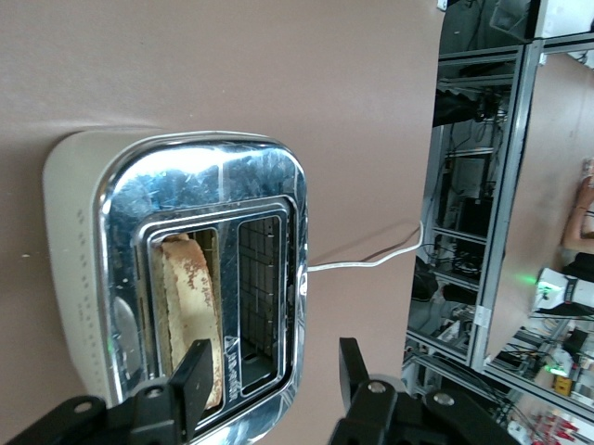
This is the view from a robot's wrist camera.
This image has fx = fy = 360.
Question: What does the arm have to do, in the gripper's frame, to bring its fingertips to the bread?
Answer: 0.053 metres to the left, then 0.000 metres up, then 0.045 metres forward

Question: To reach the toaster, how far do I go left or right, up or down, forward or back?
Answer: 0.078 metres to the left, then 0.073 metres up, then 0.029 metres forward

